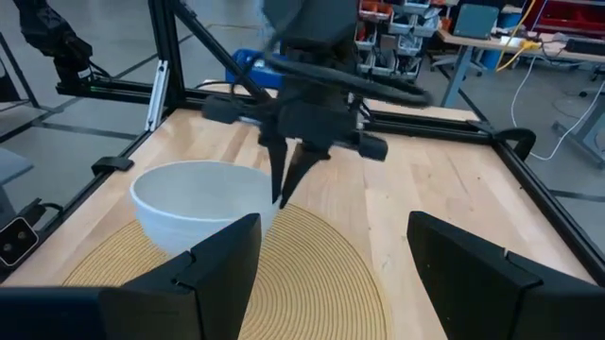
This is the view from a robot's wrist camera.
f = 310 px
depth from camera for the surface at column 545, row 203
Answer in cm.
50.8 cm
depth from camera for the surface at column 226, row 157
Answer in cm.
56.1 cm
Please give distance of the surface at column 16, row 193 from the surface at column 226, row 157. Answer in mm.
1679 mm
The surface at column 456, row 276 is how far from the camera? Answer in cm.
7.8 cm
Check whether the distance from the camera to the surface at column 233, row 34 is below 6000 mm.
Yes
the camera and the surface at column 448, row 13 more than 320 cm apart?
No
